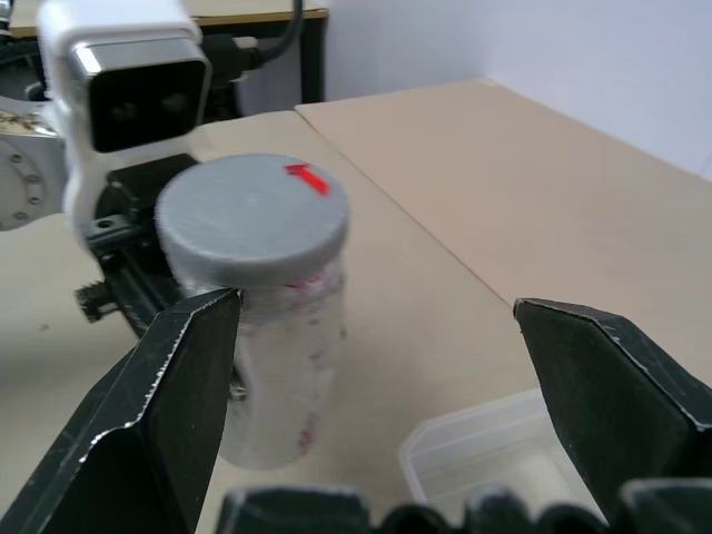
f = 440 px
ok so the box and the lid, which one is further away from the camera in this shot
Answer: The box
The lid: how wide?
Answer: 48 mm
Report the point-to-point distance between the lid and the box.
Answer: 224 mm
